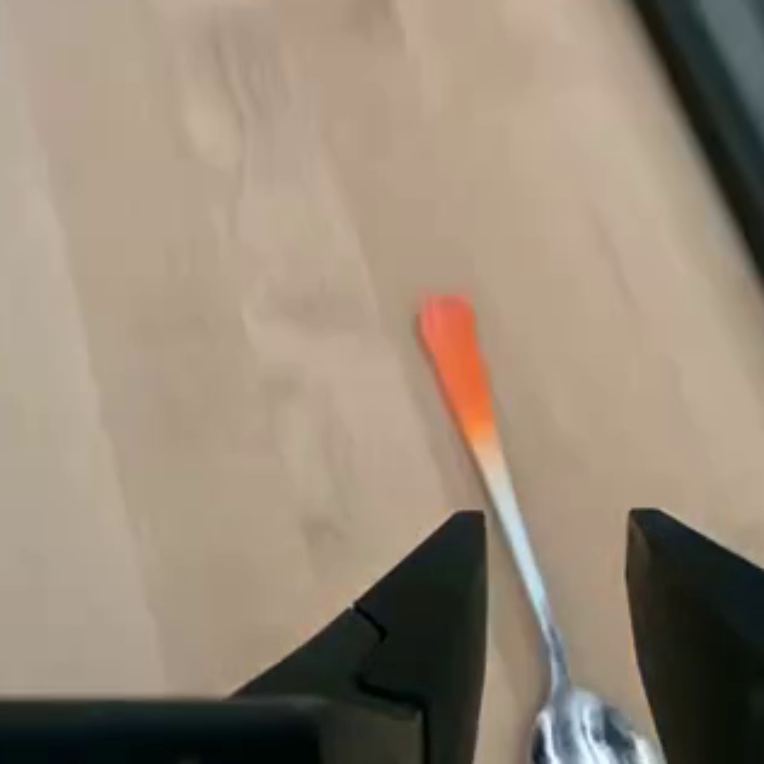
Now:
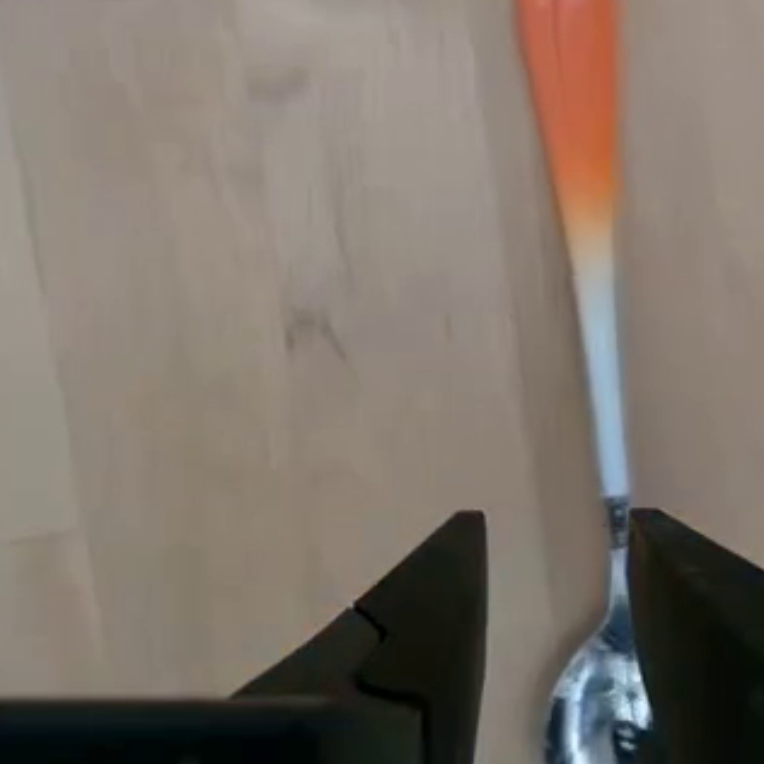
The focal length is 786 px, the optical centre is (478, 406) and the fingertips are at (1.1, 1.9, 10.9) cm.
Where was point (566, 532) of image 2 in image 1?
[512, 640]
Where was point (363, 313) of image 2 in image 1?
[354, 517]
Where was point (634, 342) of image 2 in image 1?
[528, 512]
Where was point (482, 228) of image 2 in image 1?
[421, 458]
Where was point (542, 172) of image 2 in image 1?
[451, 421]
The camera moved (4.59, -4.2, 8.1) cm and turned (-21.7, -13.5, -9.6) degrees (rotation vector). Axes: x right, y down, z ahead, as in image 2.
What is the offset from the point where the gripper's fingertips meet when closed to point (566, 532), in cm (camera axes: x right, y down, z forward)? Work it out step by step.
Match in image 1: (512, 640)
Lens distortion: small
Without the rotation = (512, 640) rotated by (21.7, 13.5, 9.6) degrees = (684, 356)
Disparity in y = 356 − 532 = -176 px
Pixels from centre = 356 − 406 = -50 px
Depth = (focal length × move down − pixels from centre × move ahead) ÷ disparity = (786 × (-4.2) − (-50) × 8.1) ÷ (-176) = (-3301.2 − (-405)) ÷ (-176) = -2896.2 ÷ (-176) = 16.5 cm
Right of the camera = (x − centre x) × depth ÷ focal length = (566 − 478) × 16.5 ÷ 786 = 1.8 cm
Down from the camera = (y − centre y) × depth ÷ focal length = (532 − 406) × 16.5 ÷ 786 = 2.6 cm
From the fingertips = (right, down, depth) − fingertips = (1.8, 2.6, 16.5) − (1.1, 1.9, 10.9) = (0.7, 0.7, 5.6) cm
Between the fingers? no
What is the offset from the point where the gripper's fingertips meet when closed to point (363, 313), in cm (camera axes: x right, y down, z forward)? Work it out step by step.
Match in image 1: (354, 517)
Lens distortion: small
Without the rotation = (354, 517) rotated by (21.7, 13.5, 9.6) degrees = (550, 208)
Disparity in x = 550 − 363 = 187 px
Pixels from centre = 550 − 478 = 72 px
Depth = (focal length × move right − pixels from centre × move ahead) ÷ disparity = (786 × 4.59 − 72 × 8.1) ÷ 187 = (3607.74 − 583.2) ÷ 187 = 3024.54 ÷ 187 = 16.2 cm
Right of the camera = (x − centre x) × depth ÷ focal length = (363 − 478) × 16.2 ÷ 786 = -2.4 cm
Down from the camera = (y − centre y) × depth ÷ focal length = (313 − 406) × 16.2 ÷ 786 = -1.9 cm
From the fingertips = (right, down, depth) − fingertips = (-2.4, -1.9, 16.2) − (1.1, 1.9, 10.9) = (-3.5, -3.8, 5.3) cm
Between the fingers? no
